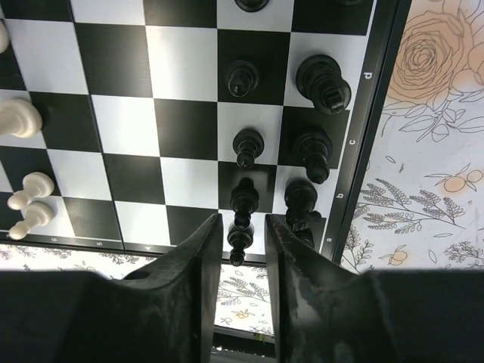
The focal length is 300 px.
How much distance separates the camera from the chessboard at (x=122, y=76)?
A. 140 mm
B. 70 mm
A
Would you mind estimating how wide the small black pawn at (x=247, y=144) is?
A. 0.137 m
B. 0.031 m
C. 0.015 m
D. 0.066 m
C
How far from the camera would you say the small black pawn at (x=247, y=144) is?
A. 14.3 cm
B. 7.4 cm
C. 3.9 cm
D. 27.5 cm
A
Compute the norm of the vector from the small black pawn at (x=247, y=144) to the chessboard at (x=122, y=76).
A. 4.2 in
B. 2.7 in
B
